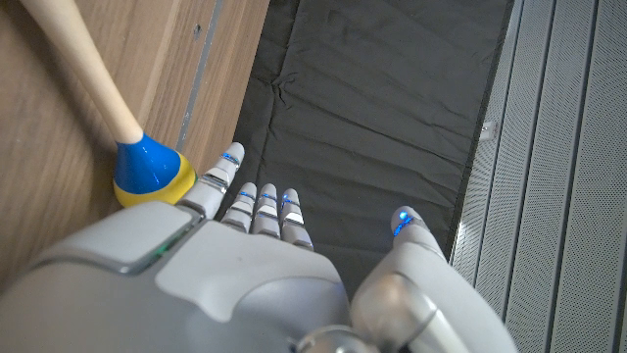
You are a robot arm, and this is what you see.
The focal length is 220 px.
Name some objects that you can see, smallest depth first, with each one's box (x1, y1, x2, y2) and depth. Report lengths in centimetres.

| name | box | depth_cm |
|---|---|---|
| blue yellow wooden-handled mallet | [22, 0, 197, 207] | 15.1 |
| black fabric sheet | [224, 0, 510, 296] | 72.8 |

